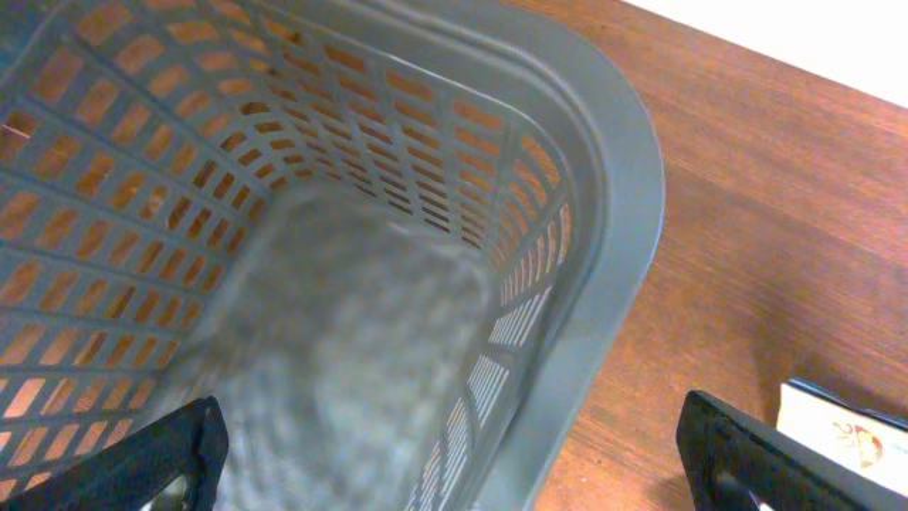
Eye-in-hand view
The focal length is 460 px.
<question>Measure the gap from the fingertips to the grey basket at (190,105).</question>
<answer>0.309m</answer>
